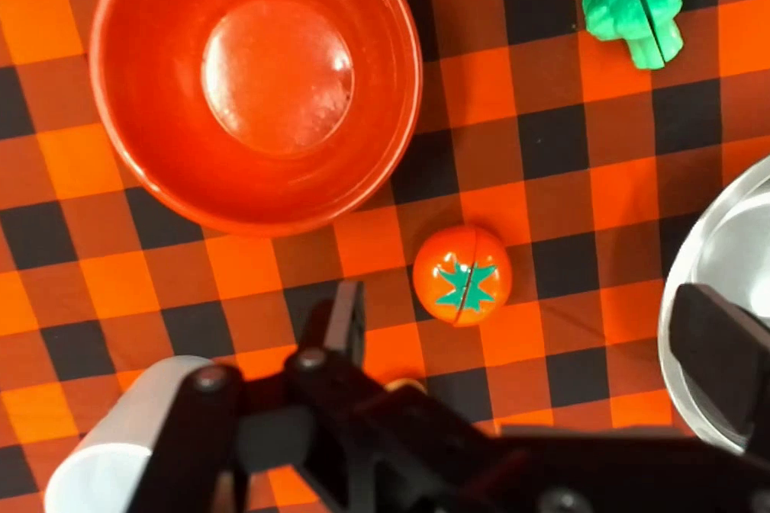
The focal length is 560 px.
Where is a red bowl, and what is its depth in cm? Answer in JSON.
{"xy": [276, 78], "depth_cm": 32.7}
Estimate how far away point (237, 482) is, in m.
0.094
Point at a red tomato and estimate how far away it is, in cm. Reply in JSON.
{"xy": [463, 277], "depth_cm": 31.5}
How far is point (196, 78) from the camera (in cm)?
32.5
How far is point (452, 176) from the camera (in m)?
0.343
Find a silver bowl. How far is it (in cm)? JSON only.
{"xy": [768, 257], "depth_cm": 35.4}
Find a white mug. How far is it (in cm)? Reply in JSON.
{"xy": [128, 418], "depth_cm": 30.6}
